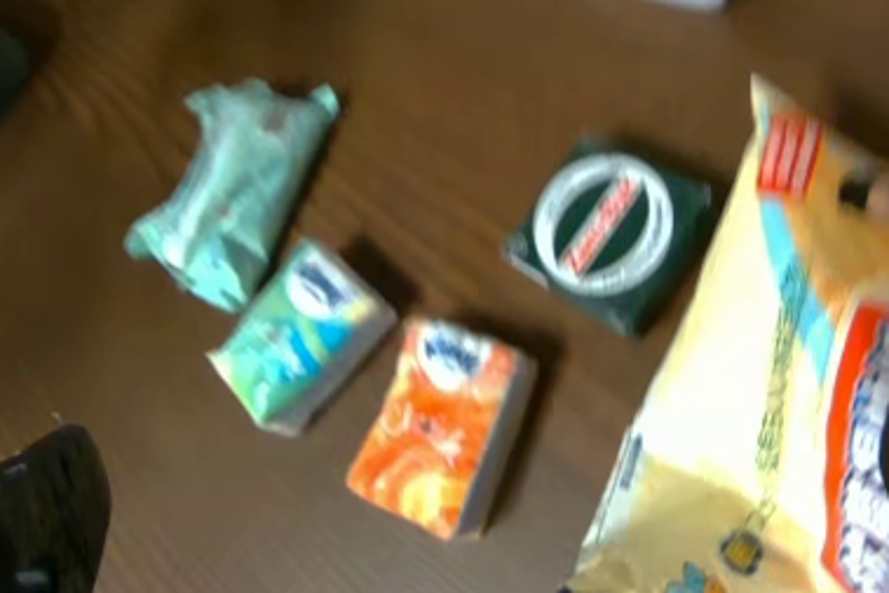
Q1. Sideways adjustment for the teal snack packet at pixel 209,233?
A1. left: 0.129 m

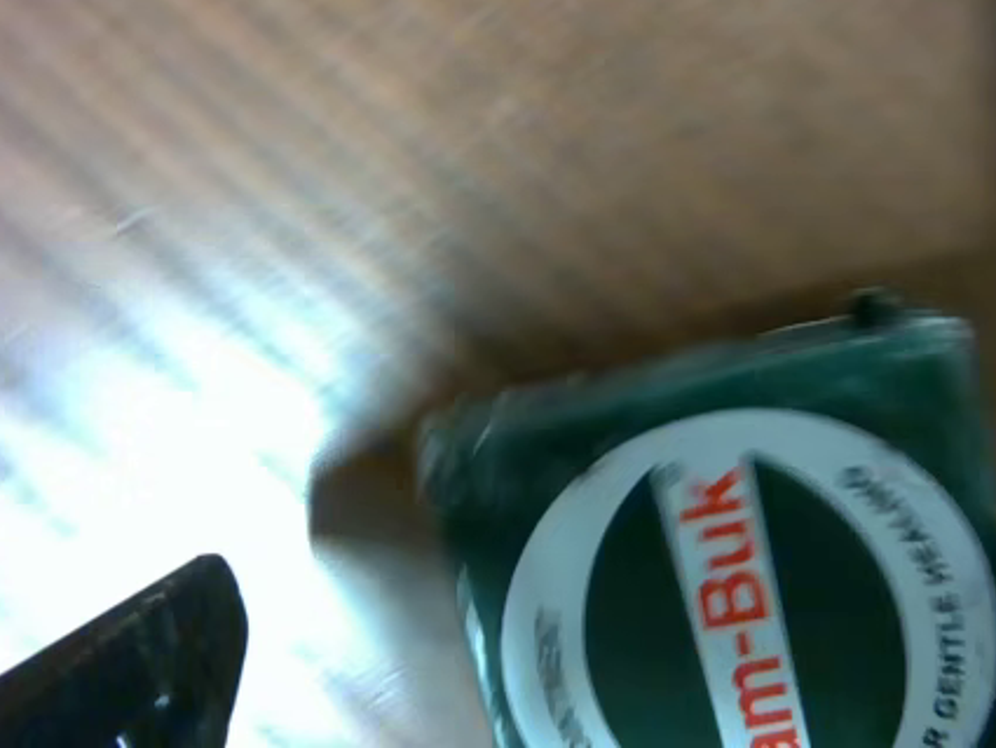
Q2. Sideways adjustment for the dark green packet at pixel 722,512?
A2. right: 0.014 m

